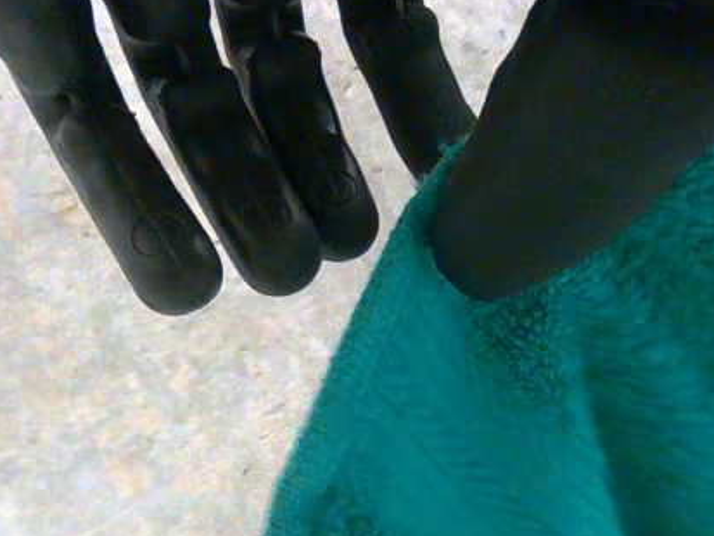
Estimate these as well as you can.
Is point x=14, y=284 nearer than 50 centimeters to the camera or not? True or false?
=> false
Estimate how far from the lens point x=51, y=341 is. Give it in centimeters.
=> about 62.8 centimeters
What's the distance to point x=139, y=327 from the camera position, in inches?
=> about 25.5 inches
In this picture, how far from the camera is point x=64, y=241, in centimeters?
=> about 63.7 centimeters
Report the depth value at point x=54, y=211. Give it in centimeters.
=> about 63.7 centimeters
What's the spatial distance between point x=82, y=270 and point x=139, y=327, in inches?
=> about 3.0 inches
